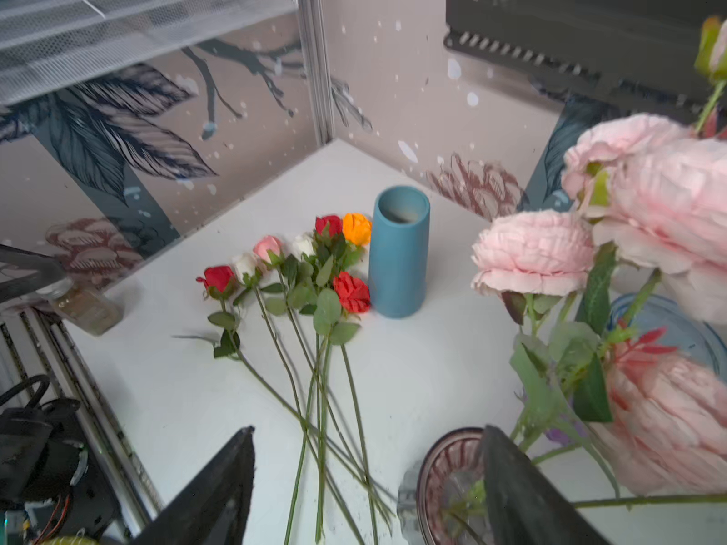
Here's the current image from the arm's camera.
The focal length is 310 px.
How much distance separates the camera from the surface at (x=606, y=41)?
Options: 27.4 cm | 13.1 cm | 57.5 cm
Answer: 27.4 cm
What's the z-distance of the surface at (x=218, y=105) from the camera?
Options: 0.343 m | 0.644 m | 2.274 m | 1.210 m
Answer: 0.644 m
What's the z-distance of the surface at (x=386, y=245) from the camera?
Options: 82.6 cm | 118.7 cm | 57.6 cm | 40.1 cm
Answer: 40.1 cm
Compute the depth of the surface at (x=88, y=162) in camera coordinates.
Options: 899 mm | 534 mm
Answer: 534 mm
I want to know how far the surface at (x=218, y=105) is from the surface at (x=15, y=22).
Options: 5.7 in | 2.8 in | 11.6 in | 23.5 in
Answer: 11.6 in
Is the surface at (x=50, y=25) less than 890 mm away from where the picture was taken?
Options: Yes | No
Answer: Yes
